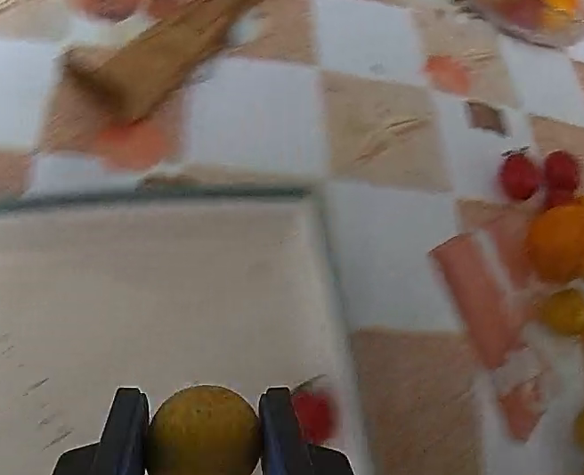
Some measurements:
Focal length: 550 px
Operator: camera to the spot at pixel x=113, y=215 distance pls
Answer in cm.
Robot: 17.6 cm.
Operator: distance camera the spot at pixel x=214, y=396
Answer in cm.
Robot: 11.2 cm.
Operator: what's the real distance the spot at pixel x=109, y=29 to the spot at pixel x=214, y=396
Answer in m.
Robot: 0.211 m.
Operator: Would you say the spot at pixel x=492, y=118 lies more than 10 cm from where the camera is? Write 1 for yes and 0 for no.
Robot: 1
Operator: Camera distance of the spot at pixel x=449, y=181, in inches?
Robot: 10.2 in.
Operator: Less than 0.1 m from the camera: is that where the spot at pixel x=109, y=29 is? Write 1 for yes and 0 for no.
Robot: 0
